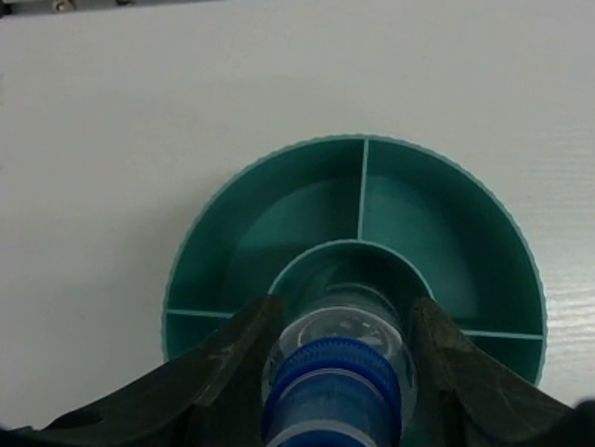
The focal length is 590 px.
Estimate the camera's range to pixel (471, 145). Roughly is fine.
319 mm
how far away is pixel (123, 225) from the camera in this shot
Roughly is fine.
342 mm
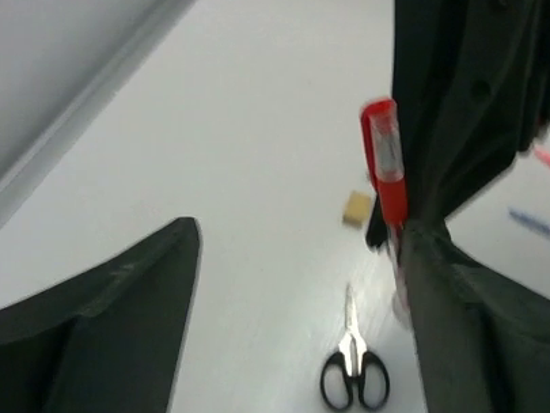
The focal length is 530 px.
Estimate the camera's range to pixel (67, 412). Roughly is fine.
80 mm
how far away is pixel (304, 351) from the camera in this shot
Roughly is fine.
474 mm
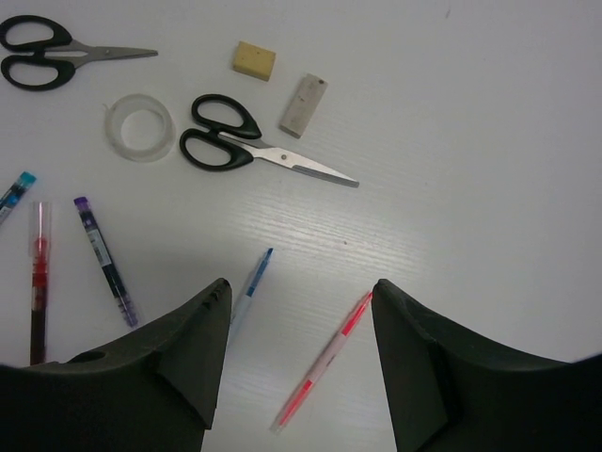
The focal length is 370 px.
Estimate the camera's range to pixel (517, 51). Roughly is fine.
368 mm
how far away is pixel (517, 133) from the camera in this shot
Roughly is fine.
364 mm
